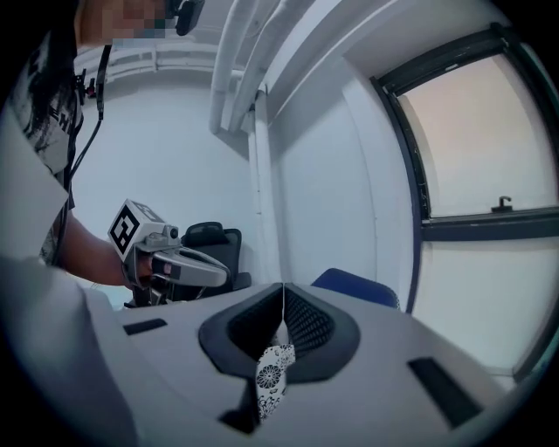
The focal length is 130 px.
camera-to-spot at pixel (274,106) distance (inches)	35
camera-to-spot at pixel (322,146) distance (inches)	24
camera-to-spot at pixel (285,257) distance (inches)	42
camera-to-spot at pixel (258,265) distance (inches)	50
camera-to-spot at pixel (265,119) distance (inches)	31
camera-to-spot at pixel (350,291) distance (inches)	14
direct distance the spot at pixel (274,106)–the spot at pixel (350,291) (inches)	52
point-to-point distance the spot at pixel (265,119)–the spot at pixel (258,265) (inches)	50
